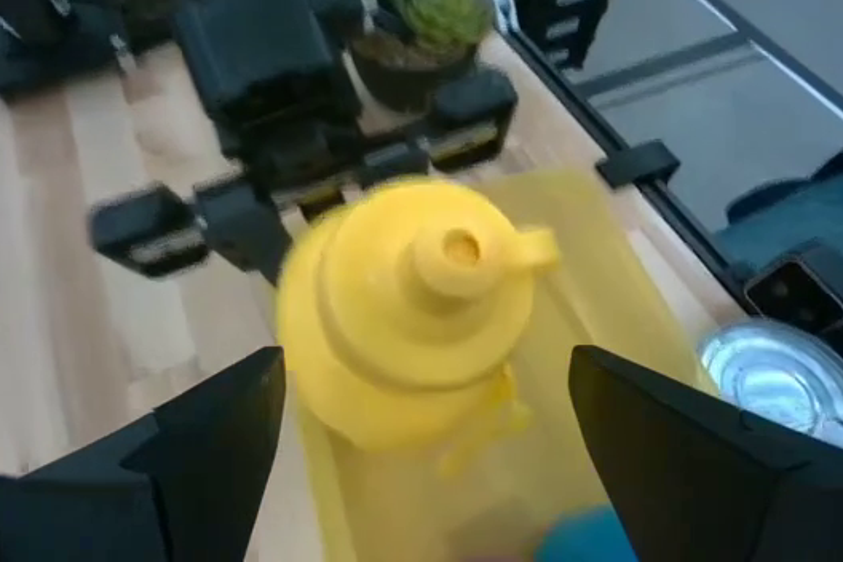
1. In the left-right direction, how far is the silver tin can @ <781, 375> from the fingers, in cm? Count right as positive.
19.5
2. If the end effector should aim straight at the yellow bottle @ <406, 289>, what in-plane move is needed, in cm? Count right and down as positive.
[-0.7, -1.9]
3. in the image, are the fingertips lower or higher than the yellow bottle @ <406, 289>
Lower.
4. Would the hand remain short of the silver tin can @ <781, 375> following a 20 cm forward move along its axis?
No.
